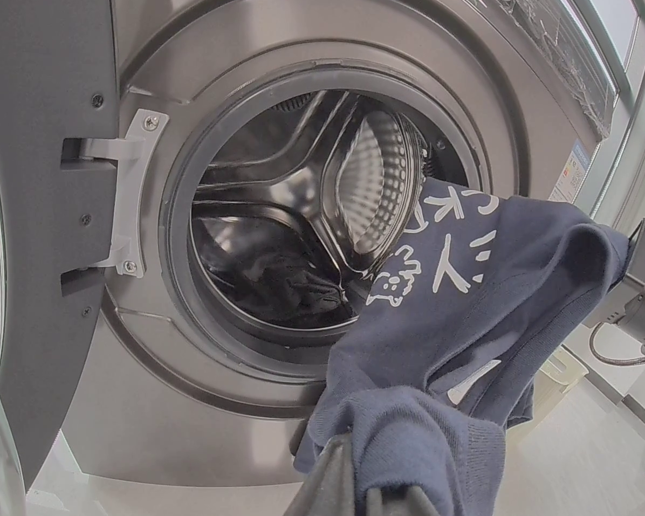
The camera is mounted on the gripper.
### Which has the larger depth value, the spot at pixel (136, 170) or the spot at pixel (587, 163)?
The spot at pixel (587, 163).

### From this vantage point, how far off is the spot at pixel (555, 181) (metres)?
Approximately 0.279 meters.

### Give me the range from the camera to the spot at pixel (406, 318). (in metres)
Approximately 0.177 meters.

